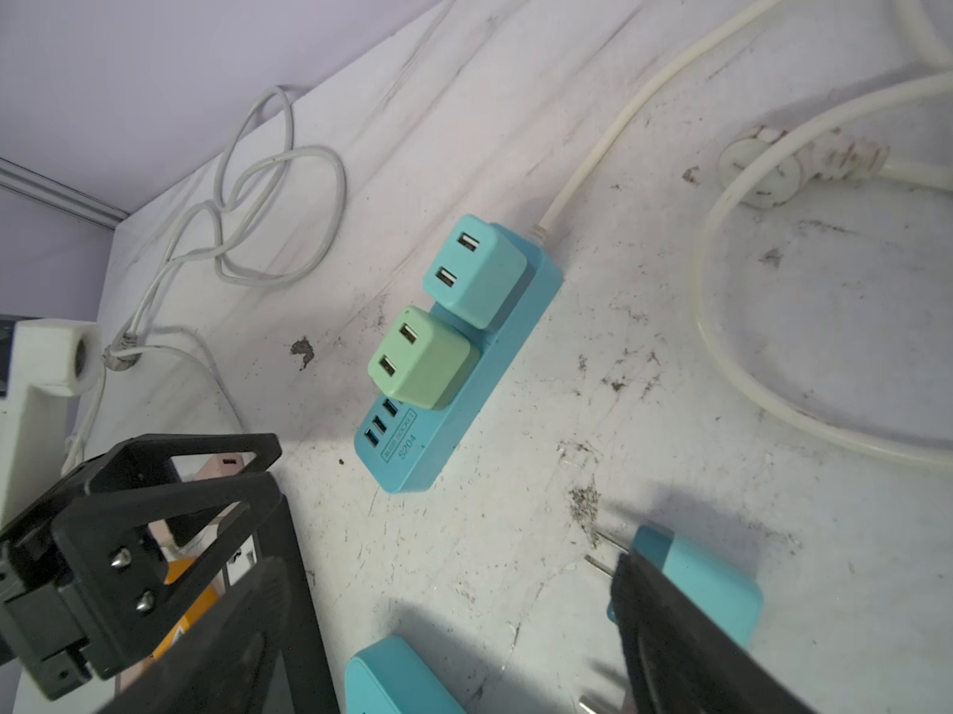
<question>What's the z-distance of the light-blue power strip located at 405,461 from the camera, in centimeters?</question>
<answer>About 23.5 cm.</answer>
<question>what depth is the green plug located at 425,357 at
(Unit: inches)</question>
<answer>About 7.5 in.</answer>
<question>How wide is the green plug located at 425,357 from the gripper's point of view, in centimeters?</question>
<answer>About 4.8 cm.</answer>
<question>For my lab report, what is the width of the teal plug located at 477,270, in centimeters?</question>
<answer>About 4.0 cm.</answer>
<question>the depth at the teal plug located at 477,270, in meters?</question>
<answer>About 0.180 m.</answer>
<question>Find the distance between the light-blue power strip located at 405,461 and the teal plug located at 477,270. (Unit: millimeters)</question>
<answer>About 115 mm.</answer>
